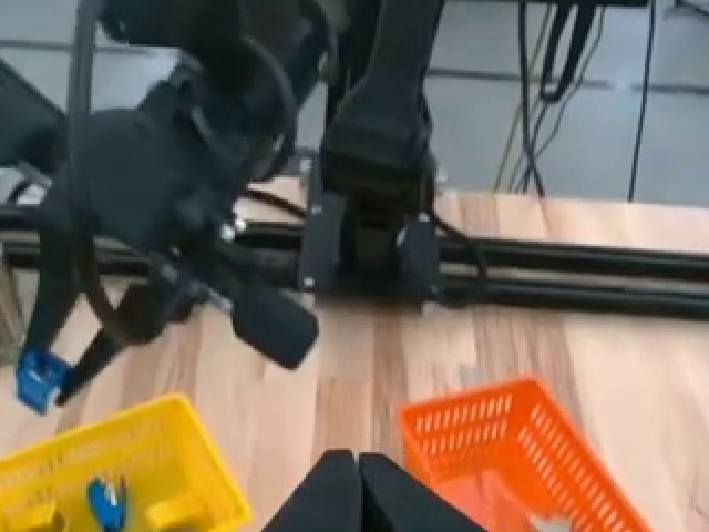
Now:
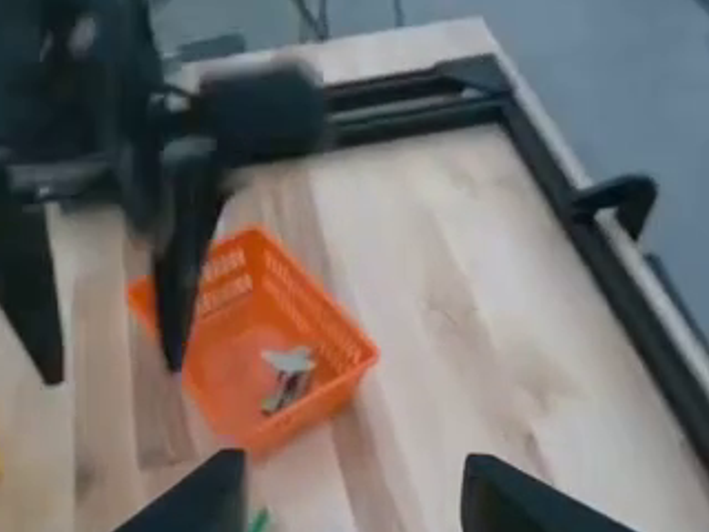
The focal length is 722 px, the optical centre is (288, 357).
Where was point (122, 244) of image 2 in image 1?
[373, 354]
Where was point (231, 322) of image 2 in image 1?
[476, 465]
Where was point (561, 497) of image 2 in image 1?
on the gripper
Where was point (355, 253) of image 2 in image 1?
[613, 429]
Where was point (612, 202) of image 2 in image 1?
out of view
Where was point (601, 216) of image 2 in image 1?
out of view
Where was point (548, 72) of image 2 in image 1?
out of view
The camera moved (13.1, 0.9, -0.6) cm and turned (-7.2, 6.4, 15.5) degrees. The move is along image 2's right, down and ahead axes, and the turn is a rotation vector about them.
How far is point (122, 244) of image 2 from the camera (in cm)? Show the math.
Match in image 1: (373, 354)
Lens distortion: small
With the camera's turn undone = (373, 354) rotated by (7.2, -6.4, -15.5) degrees = (277, 252)
Shift in x = 277 - 122 = 155 px
Pixels from centre = 277 - 288 = -11 px
Depth = (focal length · move right - pixels from centre · move ahead) / shift = (722 · 13.1 - (-11) · (-0.6)) / 155 = (9458.2 - 6.6) / 155 = 9451.6 / 155 = 61.0 cm
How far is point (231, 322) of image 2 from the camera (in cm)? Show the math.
Match in image 1: (476, 465)
Lens distortion: small
With the camera's turn undone = (476, 465) rotated by (7.2, -6.4, -15.5) degrees = (401, 331)
Shift in x = 401 - 231 = 170 px
Pixels from centre = 401 - 288 = 113 px
Depth = (focal length · move right - pixels from centre · move ahead) / shift = (722 · 13.1 - 113 · (-0.6)) / 170 = (9458.2 - (-67.8)) / 170 = 9526 / 170 = 56.0 cm
